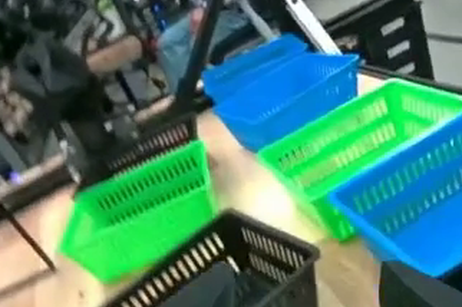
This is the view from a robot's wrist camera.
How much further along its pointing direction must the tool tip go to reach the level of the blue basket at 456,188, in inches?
About 9.4 inches
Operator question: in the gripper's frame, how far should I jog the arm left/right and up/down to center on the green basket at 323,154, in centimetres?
4.6 centimetres right, 5.1 centimetres down
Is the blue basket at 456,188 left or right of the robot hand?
Right
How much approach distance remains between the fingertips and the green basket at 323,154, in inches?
About 13.0 inches
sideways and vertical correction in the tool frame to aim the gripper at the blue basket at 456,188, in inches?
5.4 inches right, 2.2 inches down
